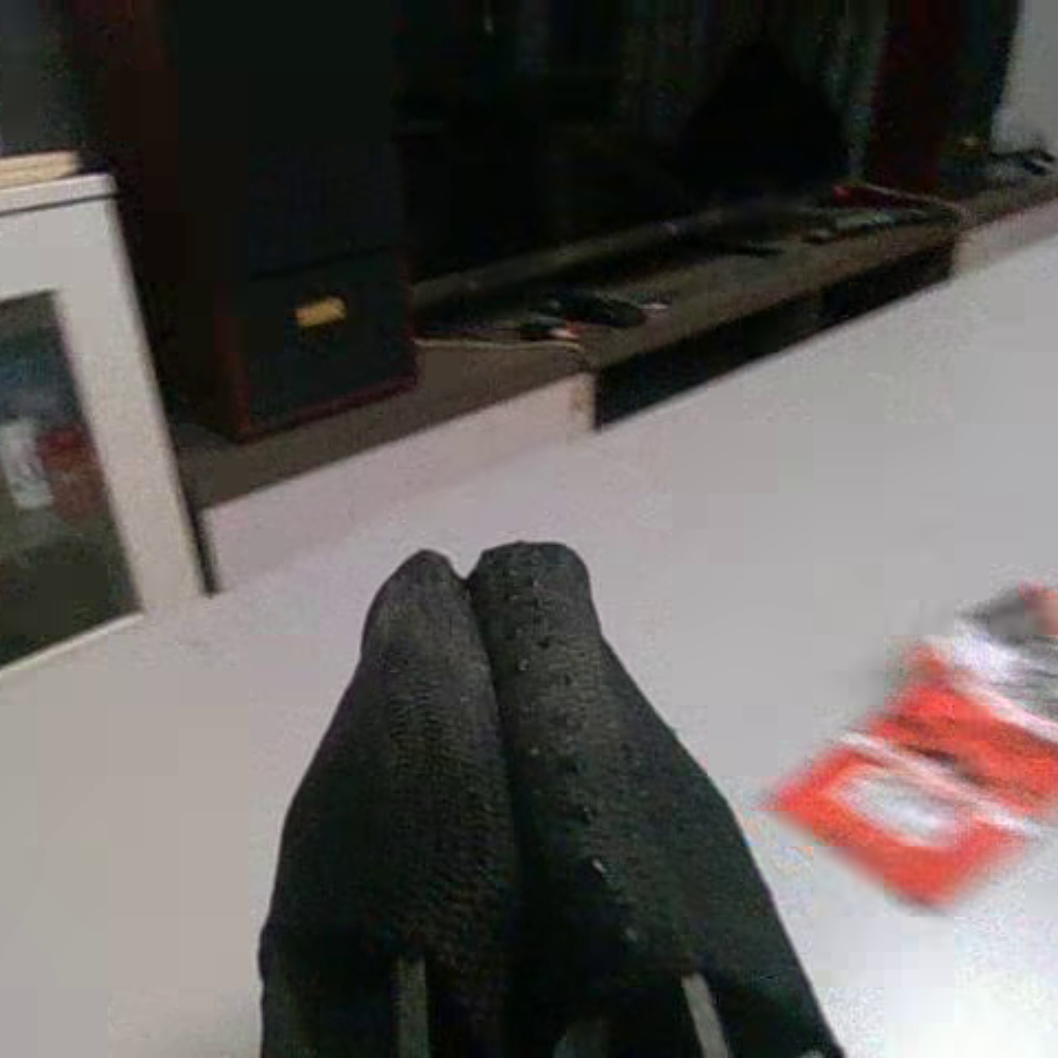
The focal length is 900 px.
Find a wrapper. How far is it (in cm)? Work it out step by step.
Position in the image: (953, 752)
Endpoints: (897, 685), (1042, 830)
Size in pixels = √((1042 - 897)² + (830 - 685)²) = 205 px
Real size ≈ 6.1 cm
Depth = focal length · real size / size in pixels = 900 · 6.1 / 205 = 26.8 cm
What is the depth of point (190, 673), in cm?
34.8
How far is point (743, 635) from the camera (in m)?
0.326
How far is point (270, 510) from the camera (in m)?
0.896
